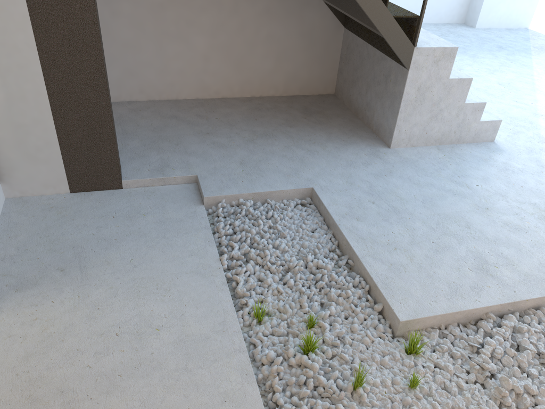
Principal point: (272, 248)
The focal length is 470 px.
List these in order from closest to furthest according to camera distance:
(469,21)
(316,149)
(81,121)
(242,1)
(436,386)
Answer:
(436,386) < (81,121) < (316,149) < (242,1) < (469,21)

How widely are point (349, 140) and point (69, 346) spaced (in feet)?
8.25

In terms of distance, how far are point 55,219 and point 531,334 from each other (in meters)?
2.56

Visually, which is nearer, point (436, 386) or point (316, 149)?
point (436, 386)

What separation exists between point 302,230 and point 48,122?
1.54m

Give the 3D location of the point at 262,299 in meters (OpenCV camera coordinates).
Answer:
(-0.05, 0.25, 2.30)

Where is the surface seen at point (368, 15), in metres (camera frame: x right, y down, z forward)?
(0.59, -1.44, 2.89)

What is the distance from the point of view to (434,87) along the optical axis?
3332 mm

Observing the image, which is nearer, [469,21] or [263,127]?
[263,127]

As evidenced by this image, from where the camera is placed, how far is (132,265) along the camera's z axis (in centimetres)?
240

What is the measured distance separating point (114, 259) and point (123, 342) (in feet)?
1.89

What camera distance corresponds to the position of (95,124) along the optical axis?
2.68m

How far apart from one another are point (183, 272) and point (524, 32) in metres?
7.11

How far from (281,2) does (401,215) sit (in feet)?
7.06

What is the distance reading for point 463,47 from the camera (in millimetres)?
6112

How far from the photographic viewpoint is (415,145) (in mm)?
3600

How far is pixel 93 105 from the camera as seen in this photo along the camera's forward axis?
2.61 metres

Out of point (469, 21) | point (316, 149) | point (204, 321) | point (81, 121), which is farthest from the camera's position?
point (469, 21)

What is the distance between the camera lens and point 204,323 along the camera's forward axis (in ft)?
6.97

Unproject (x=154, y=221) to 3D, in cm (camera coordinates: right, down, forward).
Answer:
(-68, -16, 272)

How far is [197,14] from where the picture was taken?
145 inches

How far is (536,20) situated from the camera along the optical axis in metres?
11.7

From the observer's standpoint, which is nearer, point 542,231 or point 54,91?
point 54,91
